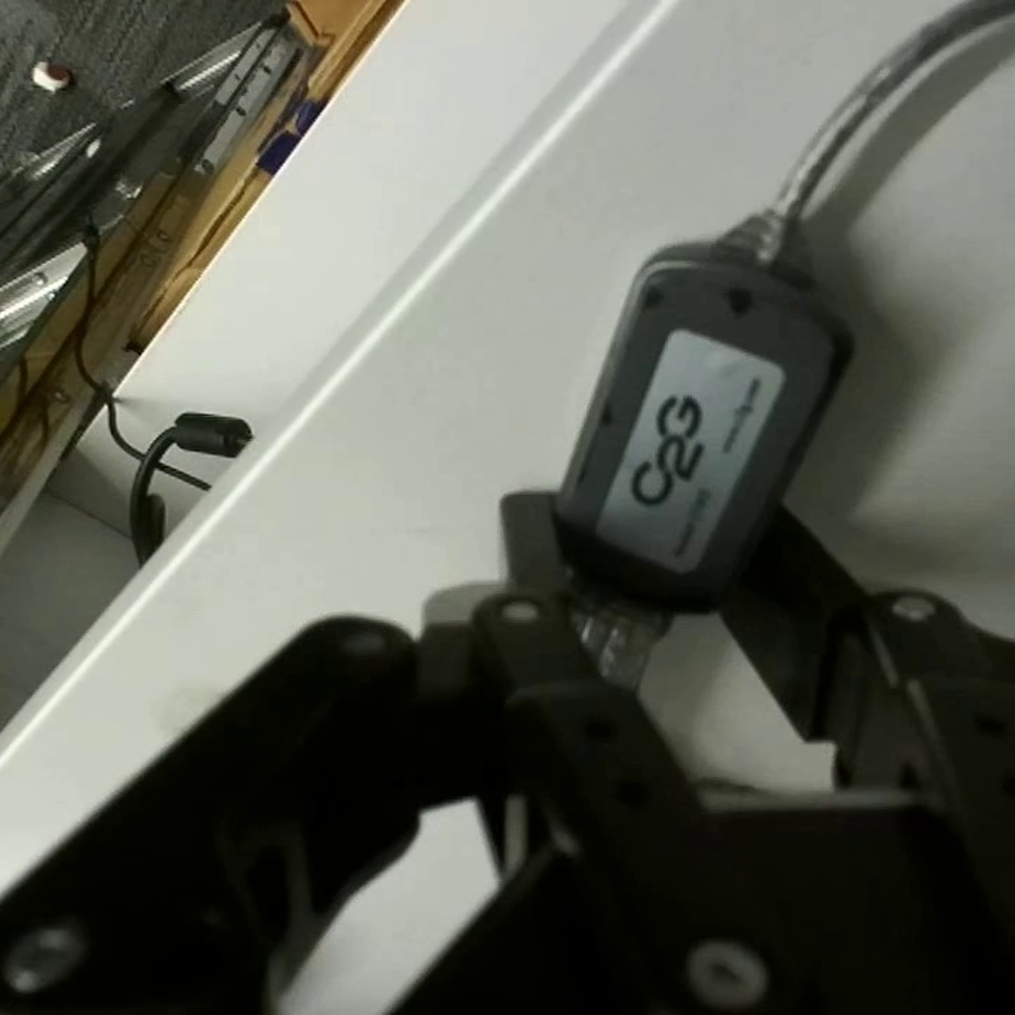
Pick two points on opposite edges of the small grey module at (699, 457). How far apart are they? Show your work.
Actual size ≈ 1.7 cm
Edges: (633, 430), (741, 474)
Size in pixels = √((741 - 633)² + (474 - 430)²) = 117 px
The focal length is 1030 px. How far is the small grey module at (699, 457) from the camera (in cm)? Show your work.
Depth = focal length × actual size / size in pixels = 1030 × 1.7 / 117 = 15.0 cm
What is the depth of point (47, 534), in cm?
57.1
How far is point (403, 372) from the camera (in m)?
0.161
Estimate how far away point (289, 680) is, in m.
0.111
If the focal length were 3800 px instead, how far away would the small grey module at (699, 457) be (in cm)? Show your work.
Depth = focal length × actual size / size in pixels = 3800 × 1.7 / 117 = 55.2 cm
